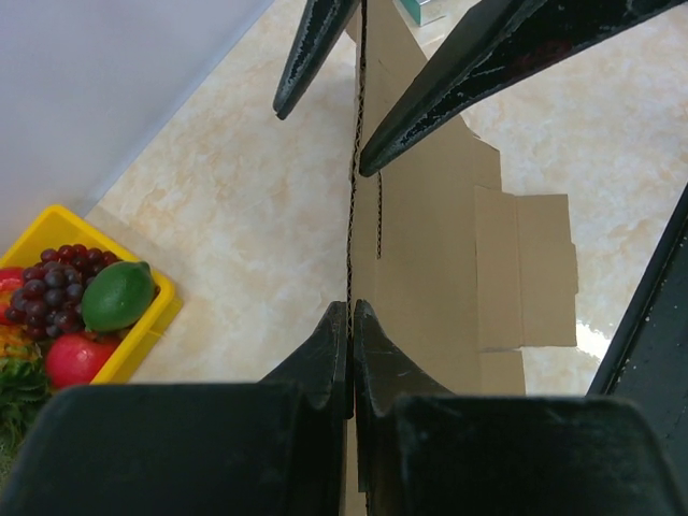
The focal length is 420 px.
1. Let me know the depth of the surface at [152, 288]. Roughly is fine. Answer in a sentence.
The surface at [152, 288] lies at roughly 485 millimetres from the camera.
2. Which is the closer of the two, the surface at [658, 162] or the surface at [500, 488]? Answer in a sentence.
From the camera's viewpoint, the closer of the surface at [658, 162] and the surface at [500, 488] is the surface at [500, 488].
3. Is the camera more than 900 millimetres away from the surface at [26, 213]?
no
